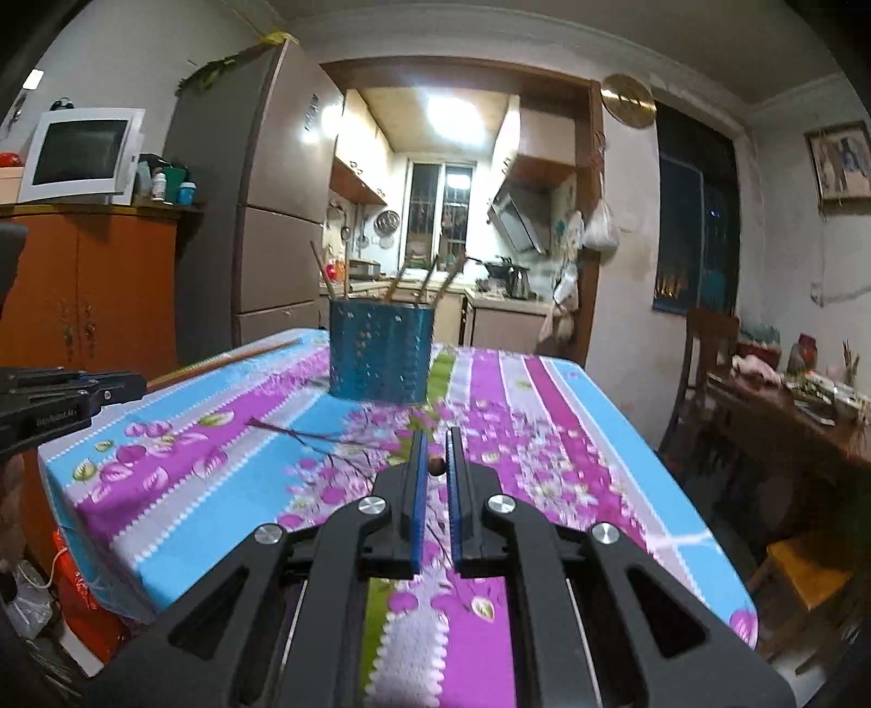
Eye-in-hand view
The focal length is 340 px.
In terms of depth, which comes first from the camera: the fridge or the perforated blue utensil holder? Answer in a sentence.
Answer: Comparing the fridge and the perforated blue utensil holder, the smaller distance from the camera belongs to the perforated blue utensil holder.
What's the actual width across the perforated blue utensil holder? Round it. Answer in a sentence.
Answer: The perforated blue utensil holder measures 14 cm across.
